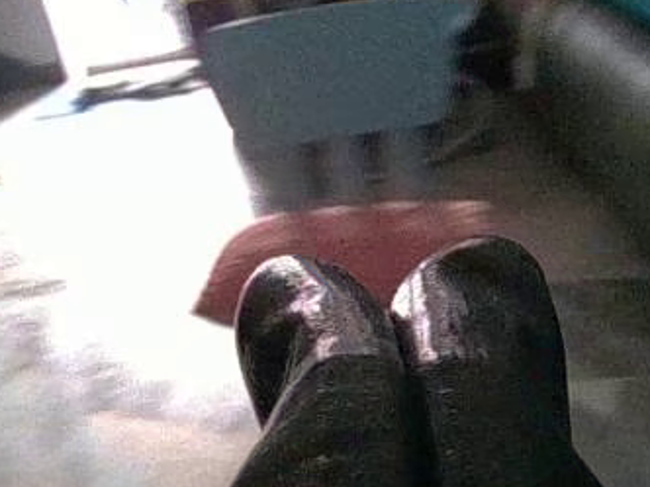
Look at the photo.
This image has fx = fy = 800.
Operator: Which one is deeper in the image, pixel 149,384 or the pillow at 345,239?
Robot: Pixel 149,384, it's more distant.
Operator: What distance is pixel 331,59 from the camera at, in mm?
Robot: Approximately 1048 mm.
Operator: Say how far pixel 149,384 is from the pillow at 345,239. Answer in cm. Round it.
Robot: Somewhere around 54 cm.
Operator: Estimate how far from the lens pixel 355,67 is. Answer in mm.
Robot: Its depth is about 1052 mm.
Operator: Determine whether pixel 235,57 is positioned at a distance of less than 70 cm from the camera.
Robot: Nope.
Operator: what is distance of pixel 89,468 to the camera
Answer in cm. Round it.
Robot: Estimated at 118 cm.
